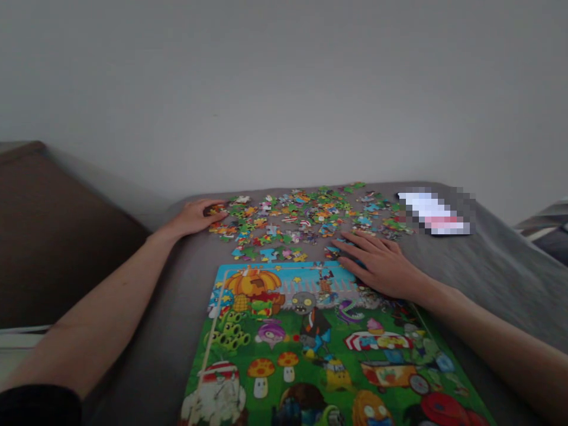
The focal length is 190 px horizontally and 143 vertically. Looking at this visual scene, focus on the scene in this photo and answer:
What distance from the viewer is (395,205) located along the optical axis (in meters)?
0.422

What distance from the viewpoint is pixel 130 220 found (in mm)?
539

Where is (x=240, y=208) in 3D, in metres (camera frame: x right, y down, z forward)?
(-0.100, -0.014, 0.430)

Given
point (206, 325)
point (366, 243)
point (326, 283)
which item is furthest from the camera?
point (366, 243)

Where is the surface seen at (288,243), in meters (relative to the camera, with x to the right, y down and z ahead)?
(0.008, 0.075, 0.353)

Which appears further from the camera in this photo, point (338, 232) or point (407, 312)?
point (338, 232)

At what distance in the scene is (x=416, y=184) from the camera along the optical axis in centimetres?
47.6

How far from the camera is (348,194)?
45.8 centimetres

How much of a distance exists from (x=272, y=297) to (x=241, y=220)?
20.4 cm

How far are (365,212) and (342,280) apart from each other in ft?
0.662

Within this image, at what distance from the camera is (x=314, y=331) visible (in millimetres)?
240

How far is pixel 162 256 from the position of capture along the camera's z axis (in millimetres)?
303

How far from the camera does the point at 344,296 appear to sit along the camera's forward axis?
0.900 feet

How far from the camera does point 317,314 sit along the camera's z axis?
0.255m

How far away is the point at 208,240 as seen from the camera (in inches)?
14.29

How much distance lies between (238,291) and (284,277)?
74mm

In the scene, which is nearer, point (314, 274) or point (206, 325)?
point (206, 325)

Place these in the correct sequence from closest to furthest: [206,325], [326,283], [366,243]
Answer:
[206,325], [326,283], [366,243]

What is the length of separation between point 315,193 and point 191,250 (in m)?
0.317

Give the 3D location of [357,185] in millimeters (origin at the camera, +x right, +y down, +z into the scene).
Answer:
(185, -92, 476)

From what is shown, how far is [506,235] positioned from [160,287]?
23.61 inches

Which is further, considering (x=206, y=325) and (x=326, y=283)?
(x=326, y=283)

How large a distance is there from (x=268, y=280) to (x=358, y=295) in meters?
0.135
